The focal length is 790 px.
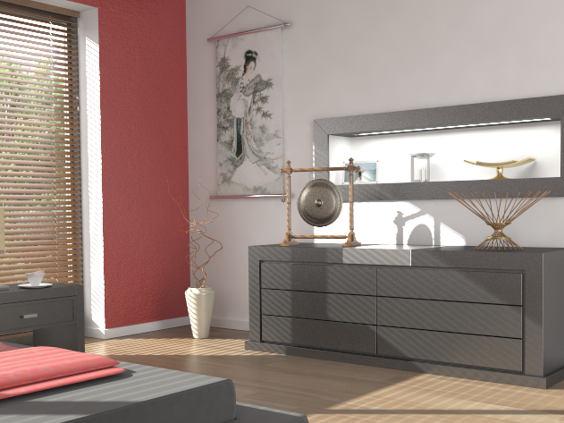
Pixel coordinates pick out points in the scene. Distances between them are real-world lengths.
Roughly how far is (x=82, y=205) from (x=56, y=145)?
43cm

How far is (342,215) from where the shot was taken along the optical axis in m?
4.87

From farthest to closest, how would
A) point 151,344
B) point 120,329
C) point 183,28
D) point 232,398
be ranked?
point 183,28, point 120,329, point 151,344, point 232,398

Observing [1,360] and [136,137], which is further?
[136,137]

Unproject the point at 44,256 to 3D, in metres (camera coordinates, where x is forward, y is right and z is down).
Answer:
(4.94, -1.50, 0.28)

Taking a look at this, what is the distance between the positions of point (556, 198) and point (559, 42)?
785 millimetres

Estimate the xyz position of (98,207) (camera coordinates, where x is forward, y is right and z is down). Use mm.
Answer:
(5037, -1175, -29)

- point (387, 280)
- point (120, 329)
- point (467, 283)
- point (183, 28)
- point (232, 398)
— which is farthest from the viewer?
point (183, 28)

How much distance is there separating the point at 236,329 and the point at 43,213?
1506mm

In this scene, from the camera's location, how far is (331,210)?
453 centimetres

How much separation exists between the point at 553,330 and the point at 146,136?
291cm

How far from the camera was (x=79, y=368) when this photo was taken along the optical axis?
7.65 ft

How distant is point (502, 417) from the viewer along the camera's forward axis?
308cm

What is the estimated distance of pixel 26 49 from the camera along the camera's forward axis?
4858mm

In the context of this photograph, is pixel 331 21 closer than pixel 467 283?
No

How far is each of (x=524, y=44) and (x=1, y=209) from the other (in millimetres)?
2818

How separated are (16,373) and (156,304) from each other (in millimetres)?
3185

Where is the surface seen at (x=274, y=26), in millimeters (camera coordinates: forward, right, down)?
(5136, -48, -1182)

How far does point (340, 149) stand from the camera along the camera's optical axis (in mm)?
5031

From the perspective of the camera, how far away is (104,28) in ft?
16.6

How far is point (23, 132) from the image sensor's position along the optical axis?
4769 mm

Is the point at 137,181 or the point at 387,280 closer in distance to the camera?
the point at 387,280

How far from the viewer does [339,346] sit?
4.23 m
